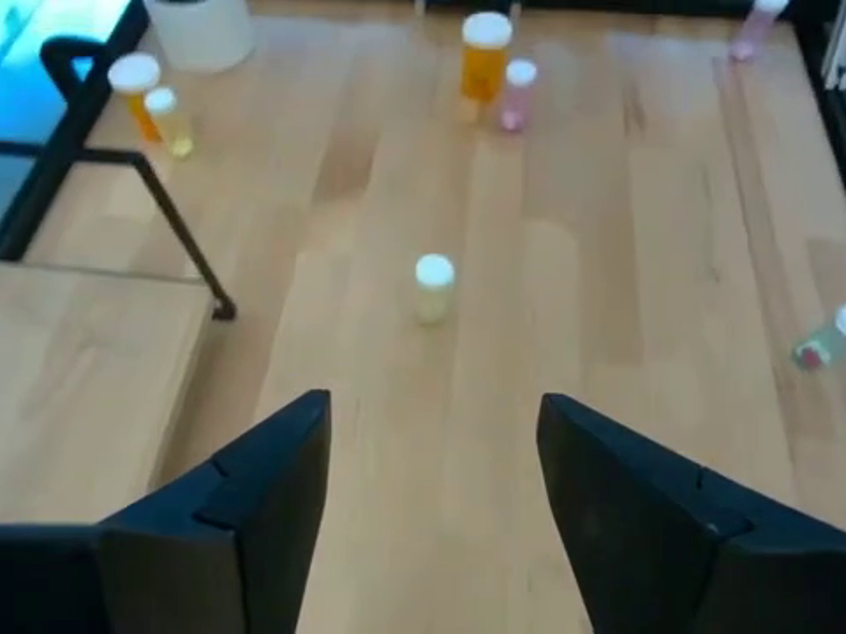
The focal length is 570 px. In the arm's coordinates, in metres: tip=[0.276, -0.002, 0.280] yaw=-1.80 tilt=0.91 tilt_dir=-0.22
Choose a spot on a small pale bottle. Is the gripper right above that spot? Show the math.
Small pale bottle: at (432, 284)
Spot straight below the gripper: (410, 599)
Error right in the image: about 0.019 m
Error up in the image: about 0.190 m
Image right, in the arm's axes = (cos(yaw), sin(yaw)) = (cos(-1.80), sin(-1.80)) = (-0.227, -0.974)
Image up, in the arm's axes = (-sin(yaw), cos(yaw)) = (0.974, -0.227)
Move = error right * image right + error up * image up = 0.019 * (-0.227, -0.974) + 0.190 * (0.974, -0.227) = (0.181, -0.062) m
Target = tip + move = (0.276, -0.002) + (0.181, -0.062) = (0.457, -0.064) m
Length of the move = sqrt(0.181^2 + (-0.062)^2) = 0.191 m
Lined up (within 0.02 m)? 0.191 >= 0.02, so no
